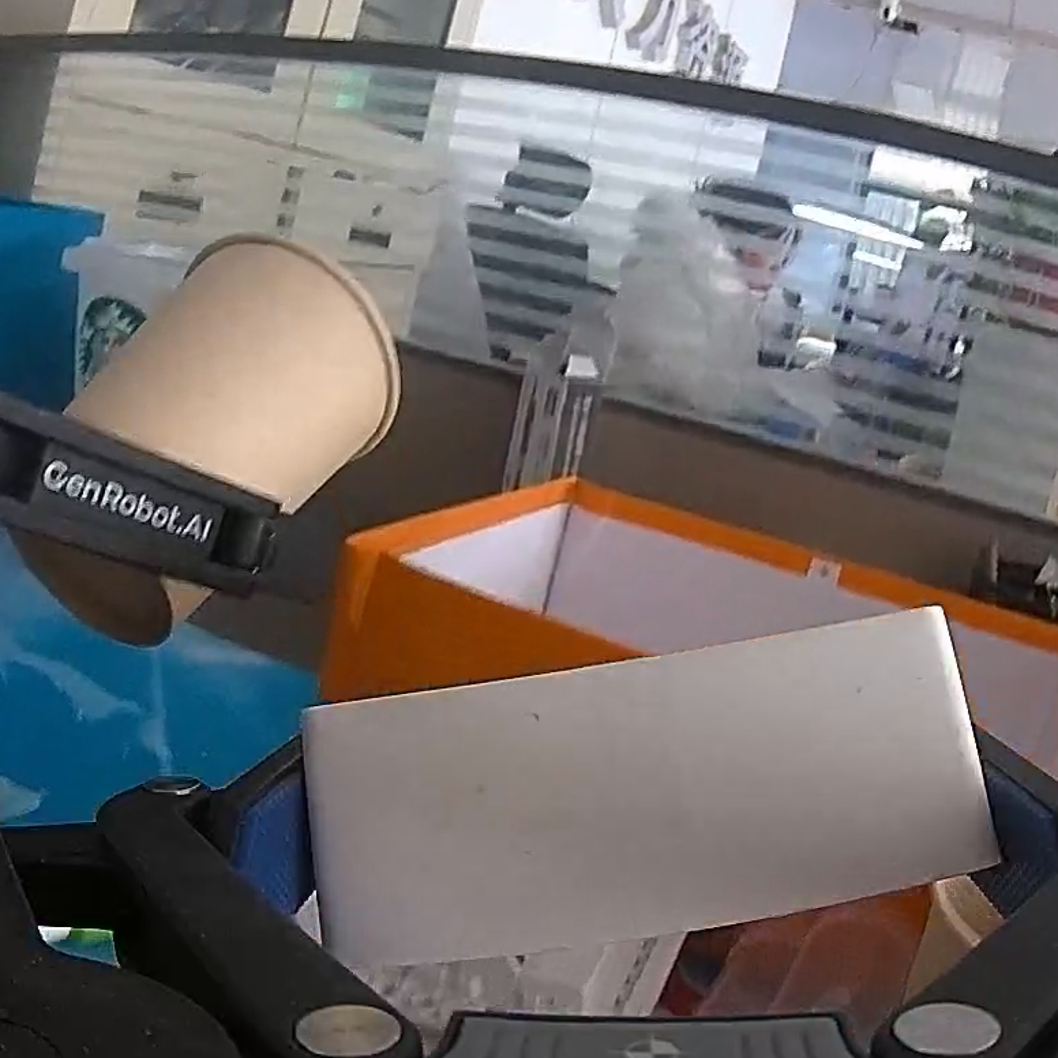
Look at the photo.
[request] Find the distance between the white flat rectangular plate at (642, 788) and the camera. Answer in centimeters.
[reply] 10.6 cm
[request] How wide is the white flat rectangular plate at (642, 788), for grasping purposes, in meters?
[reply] 0.030 m
